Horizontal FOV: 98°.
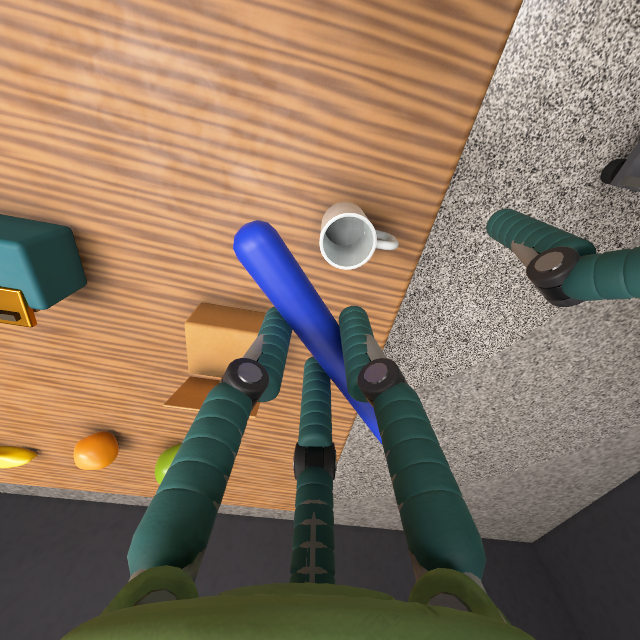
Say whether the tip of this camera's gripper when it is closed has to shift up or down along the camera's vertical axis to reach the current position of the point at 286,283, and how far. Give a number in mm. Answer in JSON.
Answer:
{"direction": "up", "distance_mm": 27}

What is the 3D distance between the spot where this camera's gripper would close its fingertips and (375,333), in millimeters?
403

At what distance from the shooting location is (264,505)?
0.887 m

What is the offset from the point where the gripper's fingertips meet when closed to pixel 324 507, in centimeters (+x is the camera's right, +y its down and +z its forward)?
(0.3, 5.1, -3.4)

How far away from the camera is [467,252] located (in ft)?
4.242

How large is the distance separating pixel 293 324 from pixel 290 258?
0.027 meters

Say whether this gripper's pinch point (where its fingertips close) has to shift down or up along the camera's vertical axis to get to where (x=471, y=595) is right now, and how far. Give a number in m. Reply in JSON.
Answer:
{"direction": "down", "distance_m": 0.028}

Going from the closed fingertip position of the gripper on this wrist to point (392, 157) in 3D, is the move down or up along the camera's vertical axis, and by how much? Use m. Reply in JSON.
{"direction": "up", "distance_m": 0.227}

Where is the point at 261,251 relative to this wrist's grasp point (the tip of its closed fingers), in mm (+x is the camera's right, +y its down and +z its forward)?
(-19, -38, -30)

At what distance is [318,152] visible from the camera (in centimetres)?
36.2

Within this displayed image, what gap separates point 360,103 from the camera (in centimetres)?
33.4

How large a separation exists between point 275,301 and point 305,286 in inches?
0.53

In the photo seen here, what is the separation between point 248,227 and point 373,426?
0.391ft

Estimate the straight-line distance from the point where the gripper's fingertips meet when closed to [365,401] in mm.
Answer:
40

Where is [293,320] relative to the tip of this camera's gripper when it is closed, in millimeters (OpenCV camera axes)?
(-9, -13, -14)

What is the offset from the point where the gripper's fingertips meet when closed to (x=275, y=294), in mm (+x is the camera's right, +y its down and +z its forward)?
(-16, -23, -21)

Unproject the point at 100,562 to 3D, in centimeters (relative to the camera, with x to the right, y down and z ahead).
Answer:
(-181.8, 200.8, 230.1)

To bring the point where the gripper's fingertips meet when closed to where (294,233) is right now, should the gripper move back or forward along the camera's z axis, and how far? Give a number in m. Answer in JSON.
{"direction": "forward", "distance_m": 0.290}

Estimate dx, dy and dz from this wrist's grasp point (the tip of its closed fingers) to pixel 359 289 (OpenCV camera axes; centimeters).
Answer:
(6.8, -6.5, 34.0)

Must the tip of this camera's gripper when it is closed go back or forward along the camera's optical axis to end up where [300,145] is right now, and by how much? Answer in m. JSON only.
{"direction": "forward", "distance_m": 0.229}
